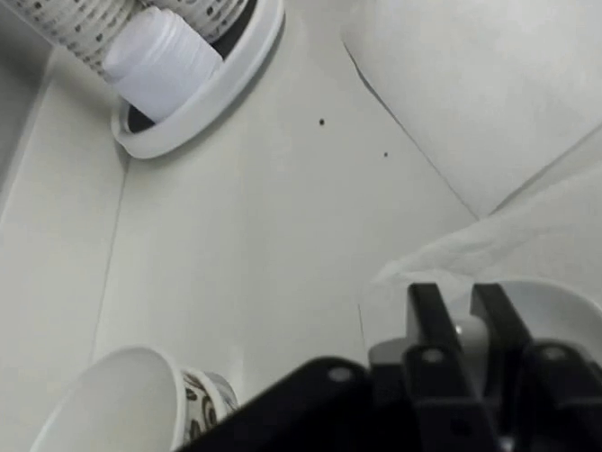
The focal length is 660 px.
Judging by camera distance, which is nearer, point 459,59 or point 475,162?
point 475,162

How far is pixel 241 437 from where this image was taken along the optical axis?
10.2cm

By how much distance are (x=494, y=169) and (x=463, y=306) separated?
87 millimetres

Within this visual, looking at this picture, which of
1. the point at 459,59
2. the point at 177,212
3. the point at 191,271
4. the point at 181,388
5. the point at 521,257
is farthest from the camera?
the point at 177,212

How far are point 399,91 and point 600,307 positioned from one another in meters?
0.244

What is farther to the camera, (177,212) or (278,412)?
(177,212)

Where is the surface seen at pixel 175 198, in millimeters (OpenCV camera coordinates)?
(-116, -25, 627)

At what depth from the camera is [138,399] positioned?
10.09 inches

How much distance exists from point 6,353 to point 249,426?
1.465 feet

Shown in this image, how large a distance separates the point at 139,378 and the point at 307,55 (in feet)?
1.374

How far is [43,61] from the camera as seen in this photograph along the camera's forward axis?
2.418 ft

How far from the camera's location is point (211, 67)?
0.655 meters

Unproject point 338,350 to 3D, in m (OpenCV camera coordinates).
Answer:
(0.022, 0.071, 0.370)

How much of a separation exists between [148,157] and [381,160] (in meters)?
0.319

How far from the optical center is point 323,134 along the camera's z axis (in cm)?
51.2

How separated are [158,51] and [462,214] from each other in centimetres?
37.5

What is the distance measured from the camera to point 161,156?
2.317ft

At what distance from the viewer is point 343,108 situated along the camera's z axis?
0.513 metres

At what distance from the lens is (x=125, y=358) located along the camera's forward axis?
0.253 metres

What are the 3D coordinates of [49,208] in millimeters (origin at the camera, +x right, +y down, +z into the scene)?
(-226, -15, 612)

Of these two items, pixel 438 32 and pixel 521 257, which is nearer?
pixel 521 257

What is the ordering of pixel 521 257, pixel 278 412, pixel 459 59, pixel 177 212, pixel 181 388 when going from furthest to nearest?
1. pixel 177 212
2. pixel 459 59
3. pixel 521 257
4. pixel 181 388
5. pixel 278 412

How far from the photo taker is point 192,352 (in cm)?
46.8
